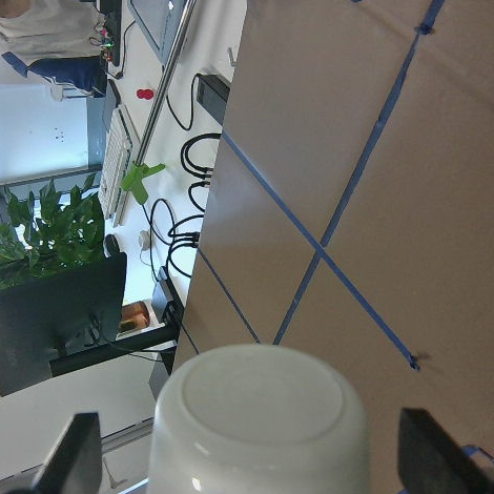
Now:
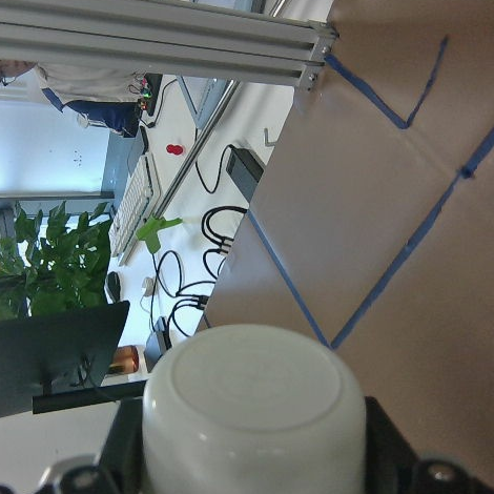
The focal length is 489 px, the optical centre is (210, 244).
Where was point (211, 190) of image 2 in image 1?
[187, 127]
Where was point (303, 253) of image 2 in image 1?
[281, 160]
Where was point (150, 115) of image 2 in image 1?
[116, 65]
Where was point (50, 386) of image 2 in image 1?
[65, 348]
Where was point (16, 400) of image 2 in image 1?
[34, 368]
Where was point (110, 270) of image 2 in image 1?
[107, 234]
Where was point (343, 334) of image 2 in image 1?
[330, 229]
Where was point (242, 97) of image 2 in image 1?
[201, 21]
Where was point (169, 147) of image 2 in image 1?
[139, 92]
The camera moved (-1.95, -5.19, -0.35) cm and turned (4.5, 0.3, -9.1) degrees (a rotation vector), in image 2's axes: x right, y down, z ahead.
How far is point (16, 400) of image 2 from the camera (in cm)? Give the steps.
Same point in image 1: (34, 368)
Lens distortion: small
Corrected for the turn = (34, 368) rotated by (-4.5, -0.3, 9.1) degrees = (6, 379)
Disparity in y = 379 − 400 = -21 px
Pixels from centre = 379 − 244 = 135 px
Depth = (focal length × move down − pixels from centre × move ahead) ÷ disparity = (489 × (-5.19) − 135 × (-0.35)) ÷ (-21) = (-2537.91 − (-47.25)) ÷ (-21) = -2490.66 ÷ (-21) = 118.6 cm
